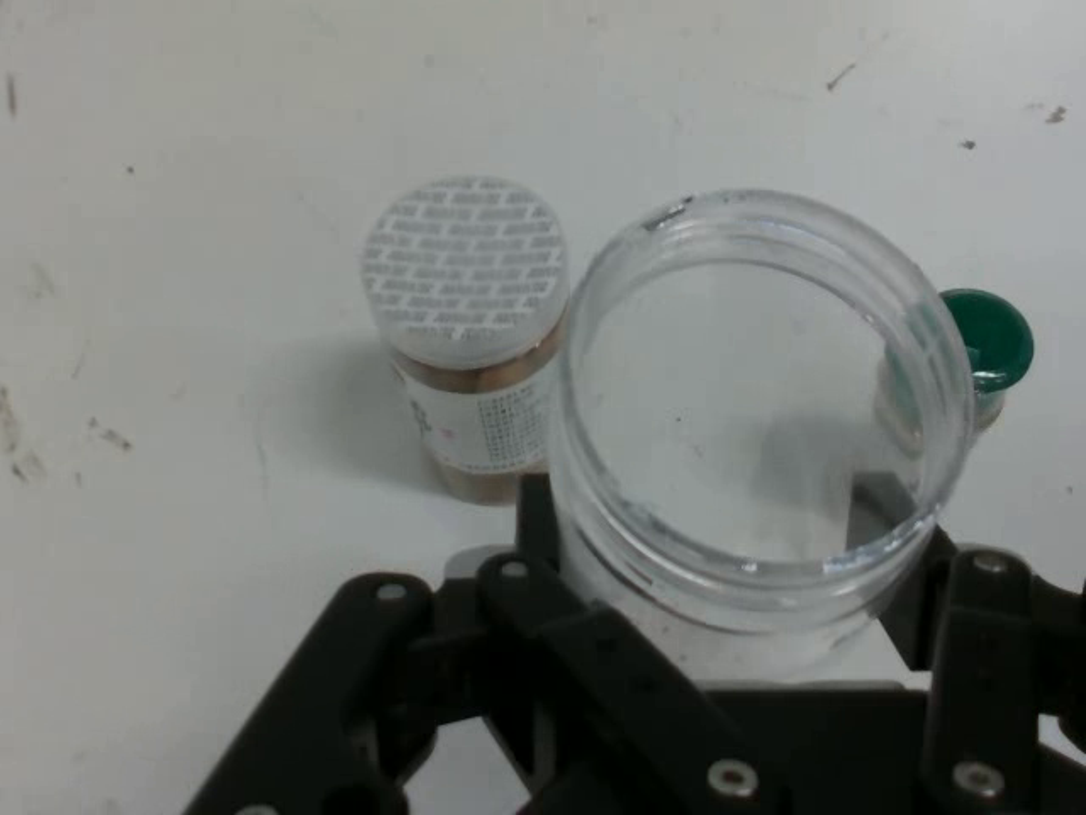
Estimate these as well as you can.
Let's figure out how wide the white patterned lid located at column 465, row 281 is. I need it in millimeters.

62

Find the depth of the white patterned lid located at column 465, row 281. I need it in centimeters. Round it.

31

